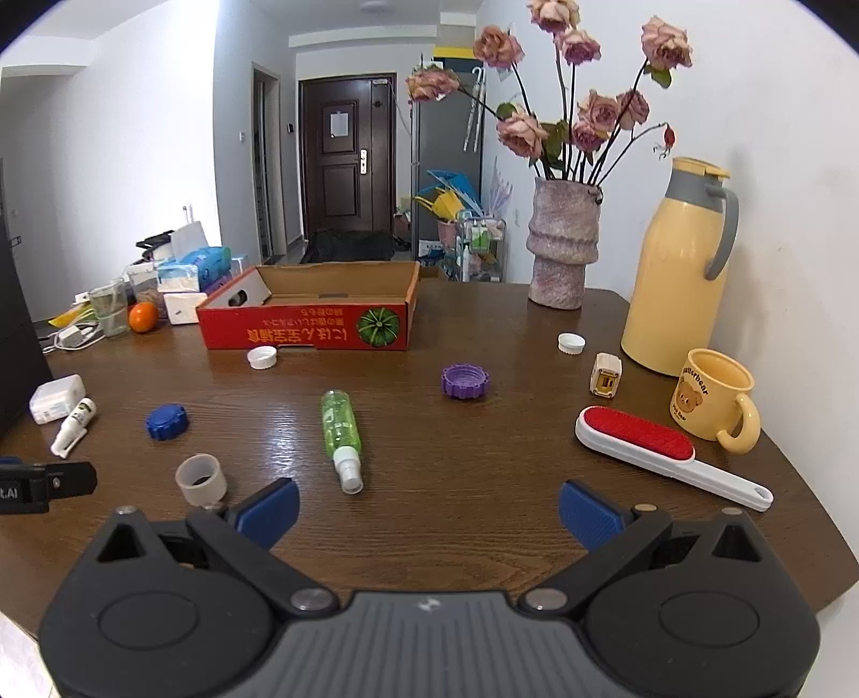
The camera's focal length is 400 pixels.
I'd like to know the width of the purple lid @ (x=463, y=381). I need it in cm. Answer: 5.3 cm
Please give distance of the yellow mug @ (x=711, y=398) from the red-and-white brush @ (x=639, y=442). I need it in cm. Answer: 11.9 cm
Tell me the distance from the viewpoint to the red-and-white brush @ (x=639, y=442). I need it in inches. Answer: 13.7 in
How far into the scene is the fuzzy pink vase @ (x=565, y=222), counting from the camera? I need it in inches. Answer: 24.2 in
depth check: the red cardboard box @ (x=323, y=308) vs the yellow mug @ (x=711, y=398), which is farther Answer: The red cardboard box
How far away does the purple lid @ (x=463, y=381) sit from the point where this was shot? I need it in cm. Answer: 45.1 cm
